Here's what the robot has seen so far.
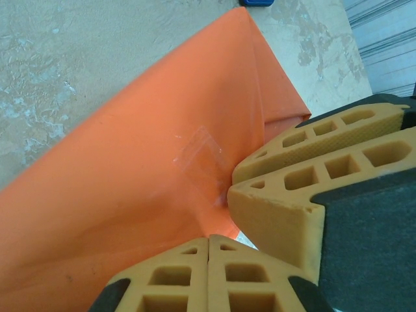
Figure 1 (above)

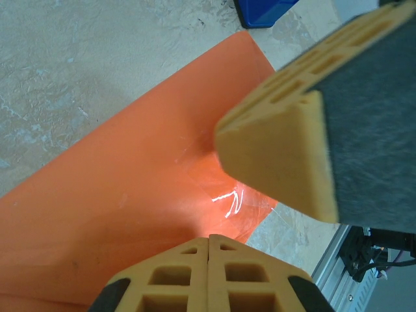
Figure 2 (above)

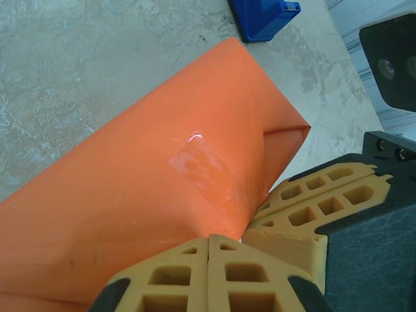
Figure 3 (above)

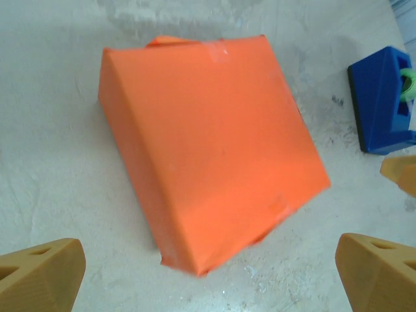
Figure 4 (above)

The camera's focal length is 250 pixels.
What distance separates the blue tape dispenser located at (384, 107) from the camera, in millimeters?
Roughly 370 mm.
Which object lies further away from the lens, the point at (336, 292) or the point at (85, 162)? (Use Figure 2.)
The point at (336, 292) is the farther one.
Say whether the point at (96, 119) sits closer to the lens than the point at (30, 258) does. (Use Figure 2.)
No
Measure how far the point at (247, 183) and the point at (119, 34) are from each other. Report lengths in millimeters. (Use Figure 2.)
approx 230 mm
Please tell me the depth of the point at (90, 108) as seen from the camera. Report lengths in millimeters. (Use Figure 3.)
Looks like 229 mm.
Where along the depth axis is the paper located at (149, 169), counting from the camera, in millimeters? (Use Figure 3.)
Depth: 88 mm.
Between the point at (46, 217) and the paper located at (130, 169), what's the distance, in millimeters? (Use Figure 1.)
That's roughly 26 mm.
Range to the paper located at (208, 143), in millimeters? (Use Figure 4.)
About 172 mm from the camera.
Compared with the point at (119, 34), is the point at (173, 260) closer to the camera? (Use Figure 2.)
Yes
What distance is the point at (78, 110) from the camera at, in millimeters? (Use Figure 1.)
Its depth is about 212 mm.
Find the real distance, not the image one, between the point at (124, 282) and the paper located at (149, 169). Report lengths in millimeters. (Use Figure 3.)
Looks like 37 mm.
